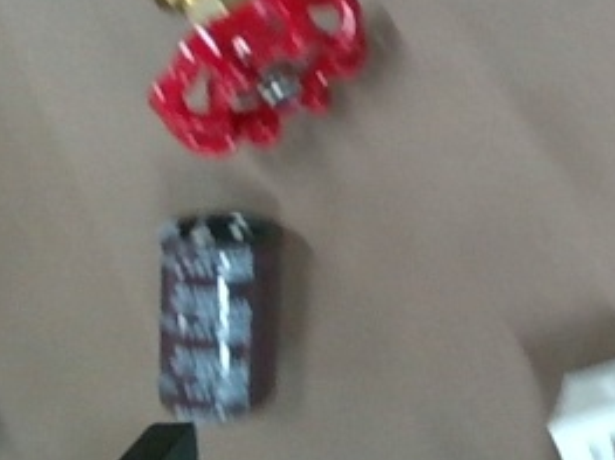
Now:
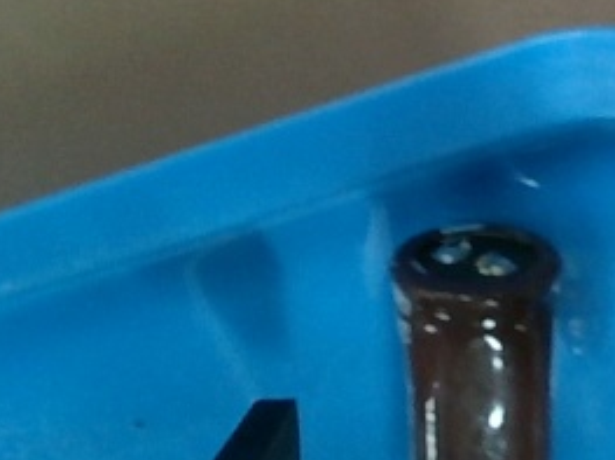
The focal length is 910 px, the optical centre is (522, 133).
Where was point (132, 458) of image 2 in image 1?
out of view
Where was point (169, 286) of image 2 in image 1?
out of view
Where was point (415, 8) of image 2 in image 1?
out of view
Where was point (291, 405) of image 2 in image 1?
on the gripper
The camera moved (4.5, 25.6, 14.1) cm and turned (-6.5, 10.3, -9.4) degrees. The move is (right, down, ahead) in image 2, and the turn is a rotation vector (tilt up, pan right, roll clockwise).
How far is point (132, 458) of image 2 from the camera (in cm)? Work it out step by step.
In image 1: out of view, so can't triangulate
Depth by eye ≈ 18.9 cm
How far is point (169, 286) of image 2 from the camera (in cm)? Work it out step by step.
In image 1: out of view, so can't triangulate
Depth by eye ≈ 17.6 cm
